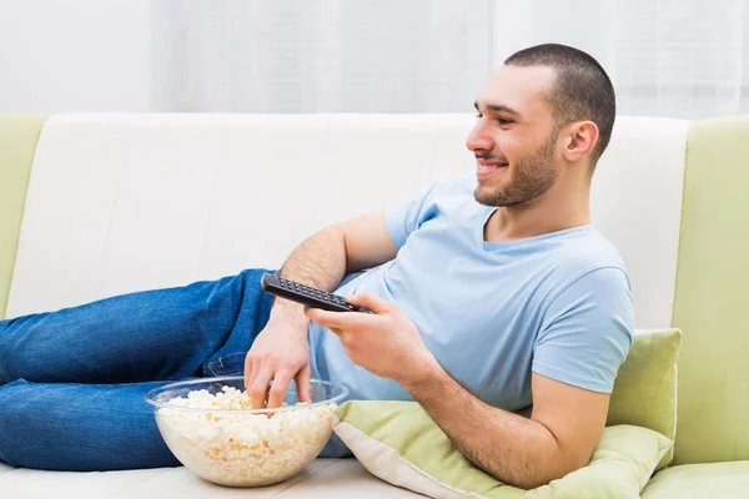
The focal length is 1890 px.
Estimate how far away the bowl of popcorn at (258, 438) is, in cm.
243.1
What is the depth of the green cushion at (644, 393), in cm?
260.6
